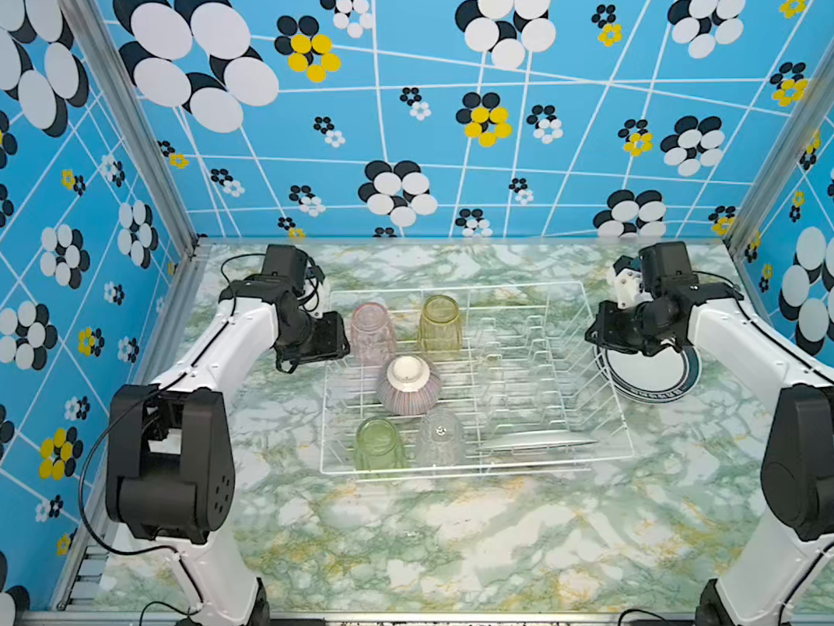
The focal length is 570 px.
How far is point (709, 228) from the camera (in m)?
1.240
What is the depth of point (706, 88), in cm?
99.2
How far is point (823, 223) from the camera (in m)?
1.000
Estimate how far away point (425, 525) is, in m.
0.852
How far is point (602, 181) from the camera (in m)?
1.164
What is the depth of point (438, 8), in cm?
90.3
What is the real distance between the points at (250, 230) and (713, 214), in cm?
99.3
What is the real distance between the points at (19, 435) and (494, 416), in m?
0.691
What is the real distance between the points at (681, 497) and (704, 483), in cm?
4.7
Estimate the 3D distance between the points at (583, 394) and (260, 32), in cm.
80.6
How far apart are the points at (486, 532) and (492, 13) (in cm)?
79.9
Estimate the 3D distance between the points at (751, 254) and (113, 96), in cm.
126.7
